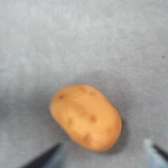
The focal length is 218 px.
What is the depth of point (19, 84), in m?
0.294
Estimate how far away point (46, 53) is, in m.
0.313
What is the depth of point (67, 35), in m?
0.326
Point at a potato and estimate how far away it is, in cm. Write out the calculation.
Pixel: (86, 117)
Opposite edges: (62, 88), (112, 146)
Apparent size = sqrt((112 - 62)^2 + (146 - 88)^2) = 77 px
Actual size: about 8.7 cm
Distance = focal length * actual size / apparent size = 218 * 8.7 / 77 = 24.6 cm
